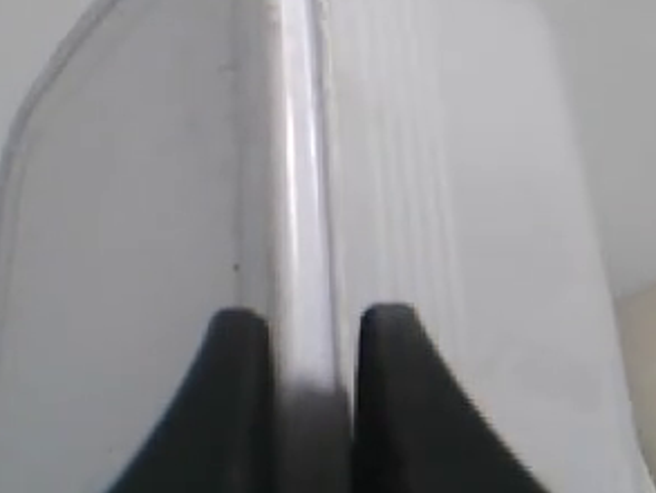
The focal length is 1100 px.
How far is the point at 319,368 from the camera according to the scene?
10.5 cm

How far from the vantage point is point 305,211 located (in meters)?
0.124

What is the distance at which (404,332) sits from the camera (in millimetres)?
111

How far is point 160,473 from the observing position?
8.8 centimetres

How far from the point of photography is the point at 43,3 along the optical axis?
0.594 m

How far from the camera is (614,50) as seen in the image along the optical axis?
0.604m

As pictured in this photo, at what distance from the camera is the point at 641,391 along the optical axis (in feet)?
2.078

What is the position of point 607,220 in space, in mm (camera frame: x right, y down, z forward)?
(166, -16, 660)

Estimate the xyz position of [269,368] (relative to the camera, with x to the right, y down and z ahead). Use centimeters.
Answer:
(-0.5, 1.1, 10.5)

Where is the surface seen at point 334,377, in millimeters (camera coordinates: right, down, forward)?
(1, 12, 104)

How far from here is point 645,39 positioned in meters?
0.601

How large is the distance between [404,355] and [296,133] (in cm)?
3.5

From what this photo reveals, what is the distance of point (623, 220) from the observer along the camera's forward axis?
66.1 cm
